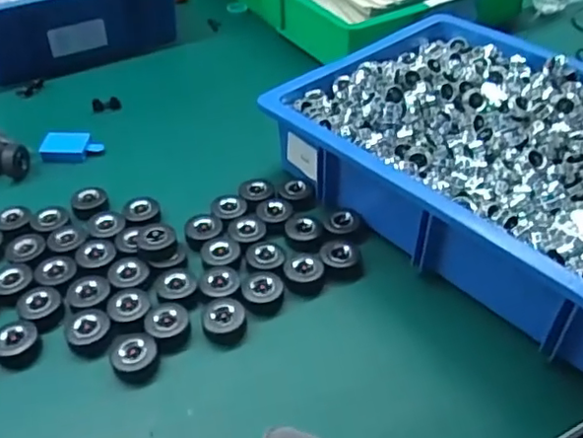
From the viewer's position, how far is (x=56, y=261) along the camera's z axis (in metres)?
0.536

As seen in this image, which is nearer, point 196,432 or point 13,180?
point 196,432

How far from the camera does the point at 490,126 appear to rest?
2.021ft

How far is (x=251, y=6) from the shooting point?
0.941 m

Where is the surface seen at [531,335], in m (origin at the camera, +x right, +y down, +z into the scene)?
(0.194, 0.094, 0.487)

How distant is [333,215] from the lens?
585mm

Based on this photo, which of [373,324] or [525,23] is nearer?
[373,324]

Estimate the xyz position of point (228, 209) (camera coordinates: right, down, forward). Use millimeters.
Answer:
(-63, -9, 592)

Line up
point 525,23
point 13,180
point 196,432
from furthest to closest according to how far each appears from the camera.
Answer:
point 525,23 > point 13,180 > point 196,432

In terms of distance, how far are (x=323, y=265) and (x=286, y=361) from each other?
0.311 feet

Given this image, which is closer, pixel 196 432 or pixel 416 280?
pixel 196 432

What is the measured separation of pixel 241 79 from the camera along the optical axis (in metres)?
0.825

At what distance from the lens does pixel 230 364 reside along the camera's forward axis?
488 mm

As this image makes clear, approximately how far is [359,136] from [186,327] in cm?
25.2

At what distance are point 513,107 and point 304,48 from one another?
33.5 centimetres

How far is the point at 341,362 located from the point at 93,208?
29.8 cm

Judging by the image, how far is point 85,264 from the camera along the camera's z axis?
0.536 meters

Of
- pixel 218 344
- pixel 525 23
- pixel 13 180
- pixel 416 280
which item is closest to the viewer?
pixel 218 344

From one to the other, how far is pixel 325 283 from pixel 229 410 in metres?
0.144

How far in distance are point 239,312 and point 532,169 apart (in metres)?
0.304

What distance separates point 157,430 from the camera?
43.4 centimetres

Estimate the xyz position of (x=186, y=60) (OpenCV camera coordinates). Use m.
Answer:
(-0.153, -0.231, 0.854)

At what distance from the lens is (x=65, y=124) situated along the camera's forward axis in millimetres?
734
